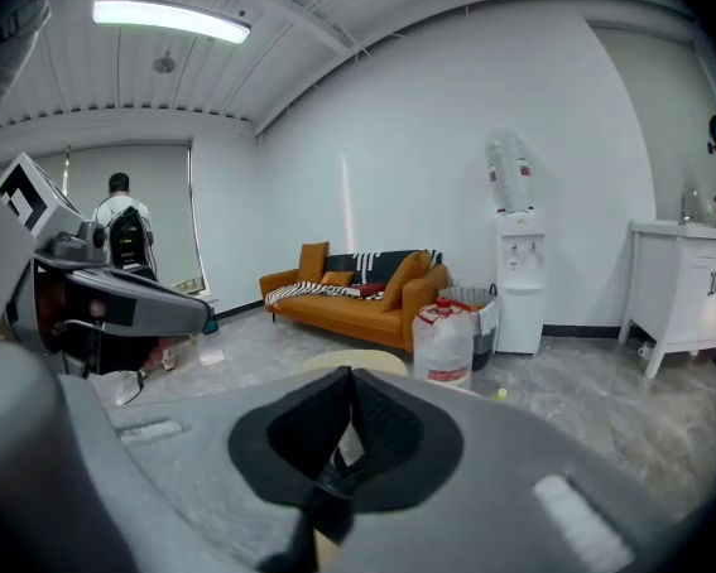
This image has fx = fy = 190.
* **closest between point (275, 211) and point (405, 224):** point (405, 224)
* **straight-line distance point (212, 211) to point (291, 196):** 1.11 m
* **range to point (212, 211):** 2.05 m
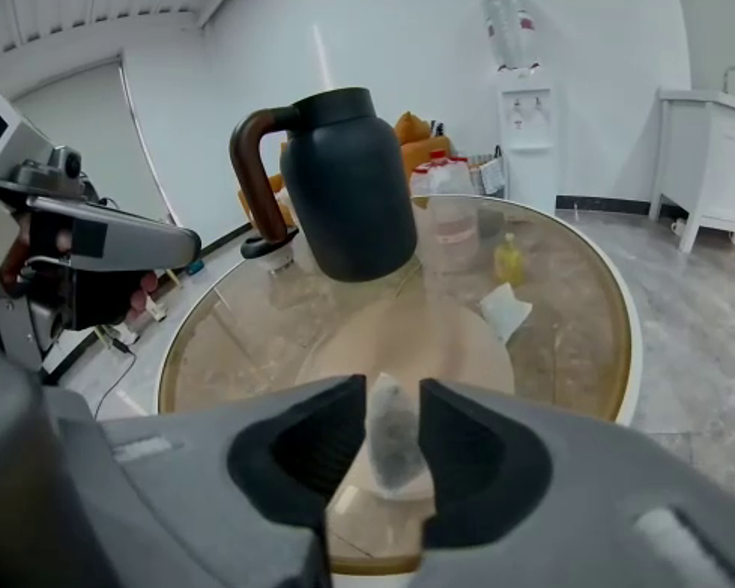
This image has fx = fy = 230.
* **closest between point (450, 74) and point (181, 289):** point (450, 74)
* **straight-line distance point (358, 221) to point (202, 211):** 2.93 m
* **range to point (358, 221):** 0.21 m
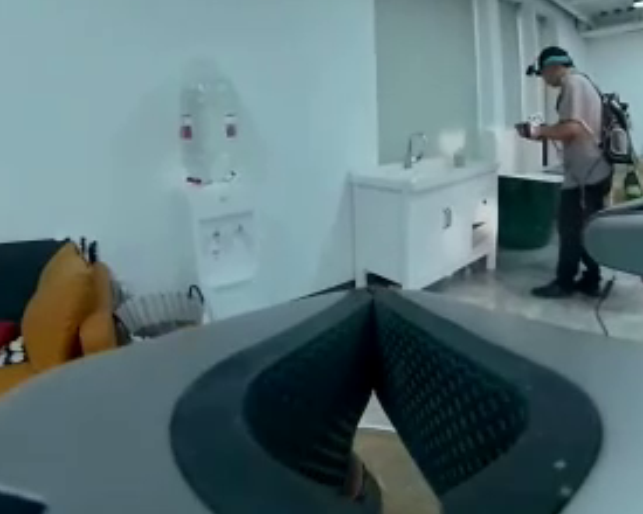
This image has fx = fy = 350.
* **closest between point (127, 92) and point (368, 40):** point (127, 92)
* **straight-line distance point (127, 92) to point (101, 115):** 0.16 m
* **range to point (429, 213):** 1.97 m
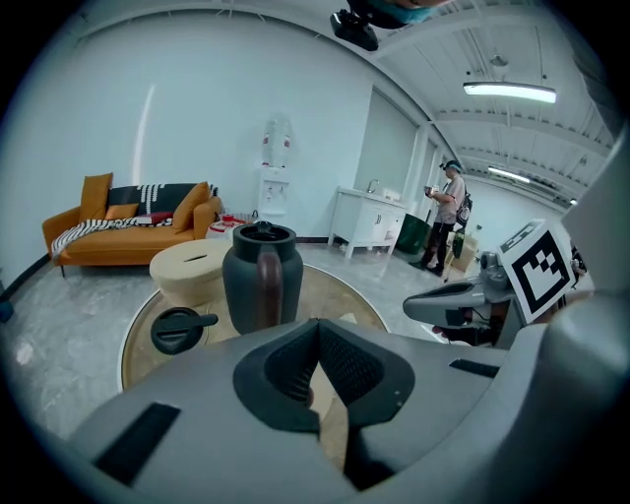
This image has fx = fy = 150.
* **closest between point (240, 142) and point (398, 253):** point (240, 142)
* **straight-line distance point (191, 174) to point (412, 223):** 3.03 m
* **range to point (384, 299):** 1.18 m
